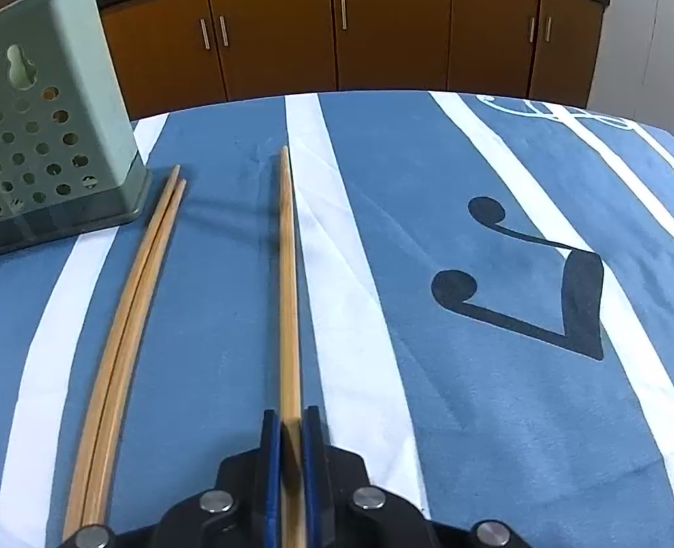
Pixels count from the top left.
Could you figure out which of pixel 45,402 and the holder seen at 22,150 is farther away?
the holder seen at 22,150

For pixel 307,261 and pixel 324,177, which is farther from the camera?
pixel 324,177

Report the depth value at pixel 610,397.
approx. 13.0 cm

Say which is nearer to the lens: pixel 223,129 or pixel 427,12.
pixel 223,129

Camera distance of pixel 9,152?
approx. 15.6 cm

